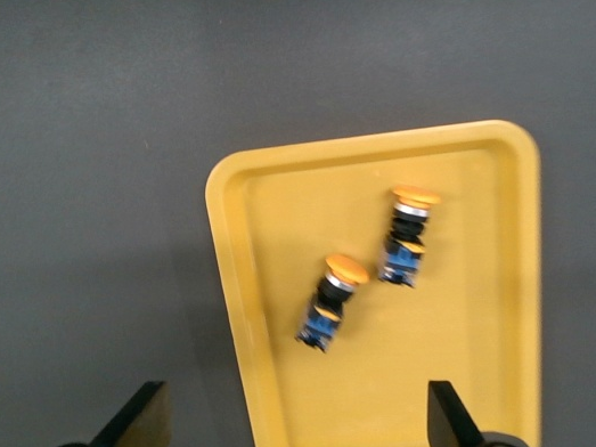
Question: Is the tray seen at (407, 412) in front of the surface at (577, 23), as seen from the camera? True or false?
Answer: false

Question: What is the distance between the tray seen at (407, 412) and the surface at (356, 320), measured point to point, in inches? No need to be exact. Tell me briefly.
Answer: The estimated distance from the surface at (356, 320) to the tray seen at (407, 412) is 4 in.

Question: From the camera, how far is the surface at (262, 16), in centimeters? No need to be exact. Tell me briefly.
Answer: The surface at (262, 16) has a depth from the camera of 36 cm.

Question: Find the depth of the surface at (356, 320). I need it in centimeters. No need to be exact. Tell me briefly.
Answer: In camera coordinates, the surface at (356, 320) has a depth of 41 cm.

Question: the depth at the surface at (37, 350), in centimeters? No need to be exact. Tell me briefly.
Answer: From where the picture was taken, the surface at (37, 350) is about 44 cm away.

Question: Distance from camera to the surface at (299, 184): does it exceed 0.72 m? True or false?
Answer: false

